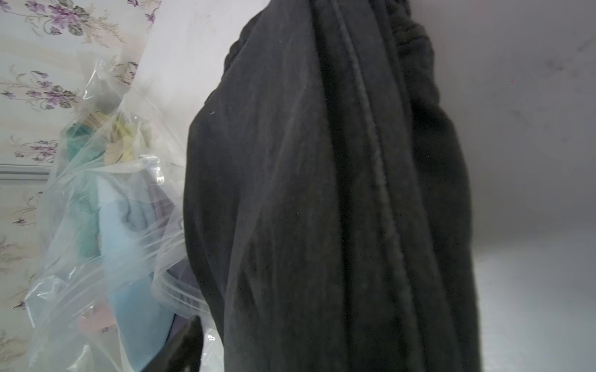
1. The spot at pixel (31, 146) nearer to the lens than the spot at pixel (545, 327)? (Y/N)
N.
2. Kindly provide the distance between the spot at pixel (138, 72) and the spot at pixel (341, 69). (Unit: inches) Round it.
About 22 inches.
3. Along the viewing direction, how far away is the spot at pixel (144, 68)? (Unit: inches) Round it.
About 19 inches.
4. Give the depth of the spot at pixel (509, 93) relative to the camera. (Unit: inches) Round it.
About 5 inches.
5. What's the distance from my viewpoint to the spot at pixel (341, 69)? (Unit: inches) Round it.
About 3 inches.
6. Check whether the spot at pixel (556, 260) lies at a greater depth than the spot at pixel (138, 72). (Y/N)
N.
